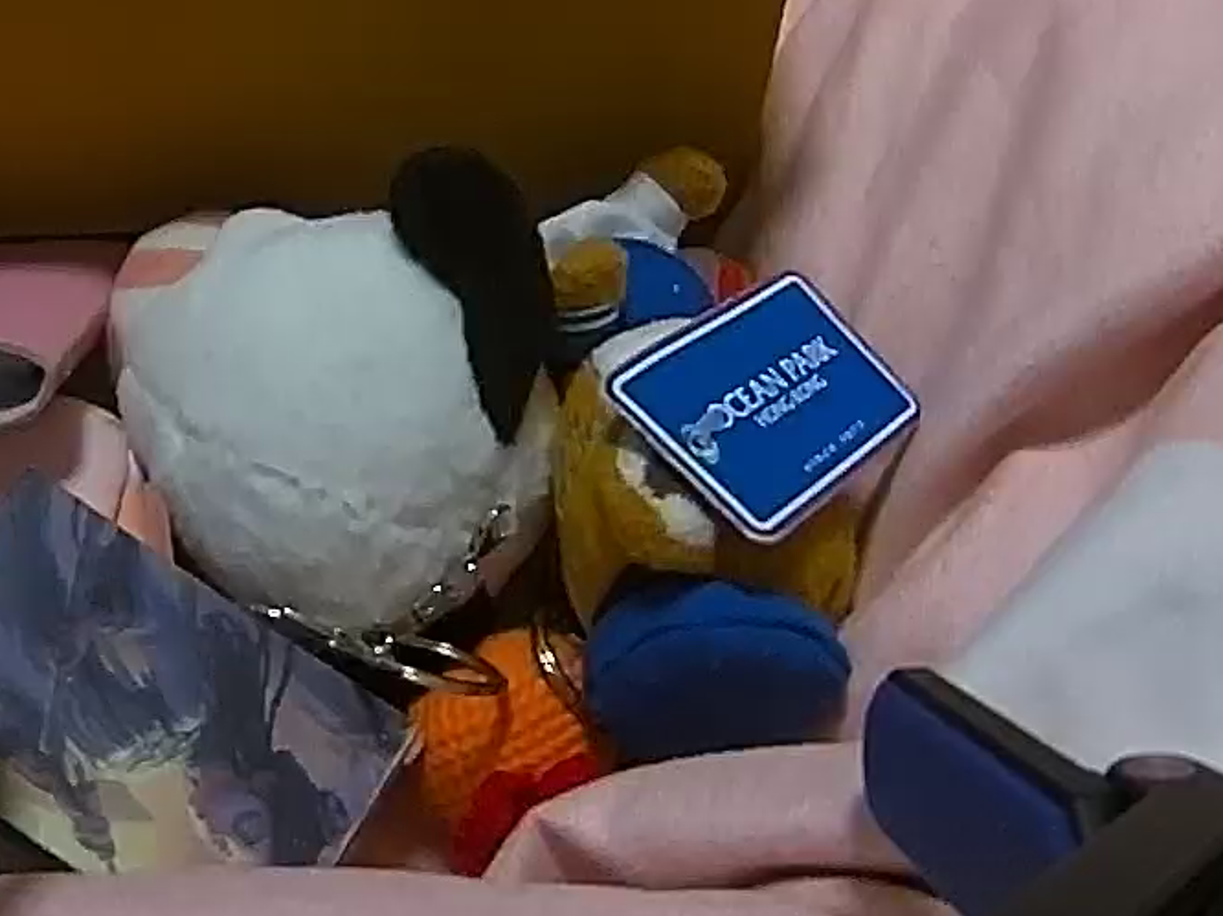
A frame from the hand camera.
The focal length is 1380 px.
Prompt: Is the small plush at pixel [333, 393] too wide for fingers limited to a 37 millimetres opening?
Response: yes

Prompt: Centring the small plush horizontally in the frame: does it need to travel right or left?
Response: right

